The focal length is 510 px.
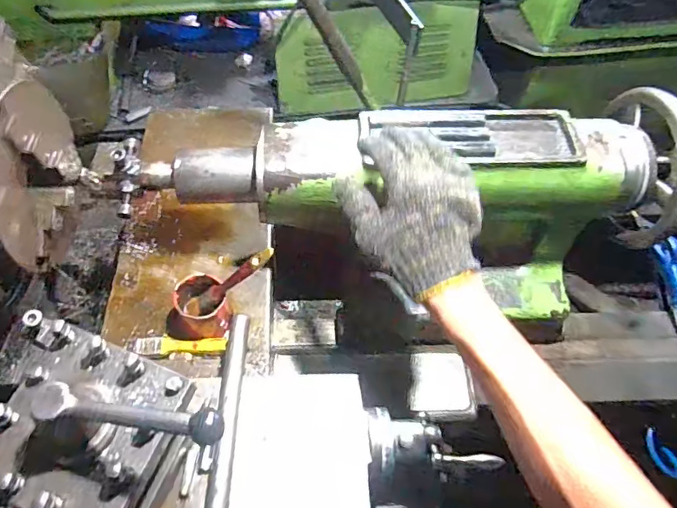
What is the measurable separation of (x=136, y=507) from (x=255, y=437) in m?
0.126

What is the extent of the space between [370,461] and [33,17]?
1574 millimetres

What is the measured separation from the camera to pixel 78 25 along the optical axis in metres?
1.479

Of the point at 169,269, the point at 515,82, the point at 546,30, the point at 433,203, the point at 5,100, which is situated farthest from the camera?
the point at 515,82

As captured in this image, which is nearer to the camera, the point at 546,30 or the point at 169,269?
the point at 169,269

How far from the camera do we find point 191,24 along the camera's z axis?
1.694m

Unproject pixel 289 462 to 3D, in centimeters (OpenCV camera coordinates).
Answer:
(-5.0, 20.5, 51.6)

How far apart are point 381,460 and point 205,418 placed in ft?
0.769

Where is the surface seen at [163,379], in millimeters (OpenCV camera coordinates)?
(-153, 109, 441)

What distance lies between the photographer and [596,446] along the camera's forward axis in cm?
38.0

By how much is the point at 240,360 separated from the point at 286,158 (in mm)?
226

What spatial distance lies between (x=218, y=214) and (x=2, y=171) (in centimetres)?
29.4

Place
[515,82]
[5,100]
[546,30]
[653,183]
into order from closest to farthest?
[5,100] < [653,183] < [546,30] < [515,82]

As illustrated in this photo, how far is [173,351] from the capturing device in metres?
0.613

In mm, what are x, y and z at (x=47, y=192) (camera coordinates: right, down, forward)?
(-344, -73, 574)

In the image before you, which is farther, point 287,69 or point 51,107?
point 287,69

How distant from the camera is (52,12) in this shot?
1.425 metres

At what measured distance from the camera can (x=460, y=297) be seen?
0.427m

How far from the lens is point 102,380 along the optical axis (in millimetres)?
439

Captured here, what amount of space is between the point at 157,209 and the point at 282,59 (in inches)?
39.25

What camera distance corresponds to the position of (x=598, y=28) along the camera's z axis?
5.149 ft

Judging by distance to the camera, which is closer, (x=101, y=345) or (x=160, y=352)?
(x=101, y=345)

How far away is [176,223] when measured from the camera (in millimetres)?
722
